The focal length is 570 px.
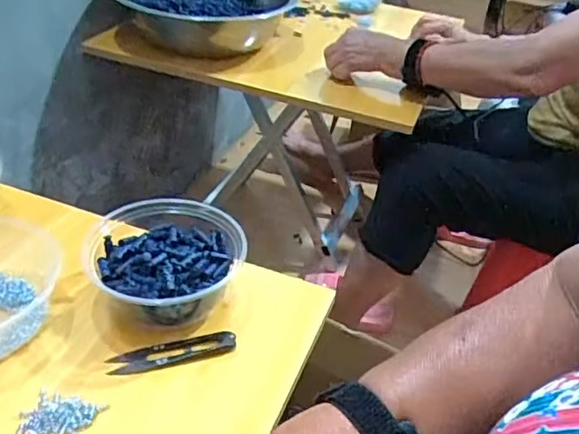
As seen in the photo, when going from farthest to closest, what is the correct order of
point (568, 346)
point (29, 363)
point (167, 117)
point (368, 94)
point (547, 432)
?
point (167, 117), point (368, 94), point (29, 363), point (568, 346), point (547, 432)

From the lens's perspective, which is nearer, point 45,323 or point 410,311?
point 45,323

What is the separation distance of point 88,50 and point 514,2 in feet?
7.04

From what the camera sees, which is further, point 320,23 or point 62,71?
point 320,23

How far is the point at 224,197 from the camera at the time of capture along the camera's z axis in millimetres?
1399

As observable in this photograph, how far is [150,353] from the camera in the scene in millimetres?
466

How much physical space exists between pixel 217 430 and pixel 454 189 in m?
0.61

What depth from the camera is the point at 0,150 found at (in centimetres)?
98.3

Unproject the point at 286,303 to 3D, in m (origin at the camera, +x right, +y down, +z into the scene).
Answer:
(-0.002, 0.079, 0.520)

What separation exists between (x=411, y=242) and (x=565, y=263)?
600mm

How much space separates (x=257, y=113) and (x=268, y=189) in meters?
0.32

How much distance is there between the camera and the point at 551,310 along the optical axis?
1.050ft

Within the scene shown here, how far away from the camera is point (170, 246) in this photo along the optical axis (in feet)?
1.62

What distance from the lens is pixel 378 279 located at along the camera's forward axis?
1152 millimetres

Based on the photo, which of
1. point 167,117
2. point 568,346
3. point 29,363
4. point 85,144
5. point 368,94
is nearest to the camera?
point 568,346

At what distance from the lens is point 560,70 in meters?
0.78

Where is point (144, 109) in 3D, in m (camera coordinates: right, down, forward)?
(-0.313, -0.232, 1.233)

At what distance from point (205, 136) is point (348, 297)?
609 mm

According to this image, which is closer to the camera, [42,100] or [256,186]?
[42,100]

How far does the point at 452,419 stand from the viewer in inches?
12.44

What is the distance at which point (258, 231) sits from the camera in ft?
4.83

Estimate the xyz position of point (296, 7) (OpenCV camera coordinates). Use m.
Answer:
(0.014, -0.419, 1.144)

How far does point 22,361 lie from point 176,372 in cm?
12.4
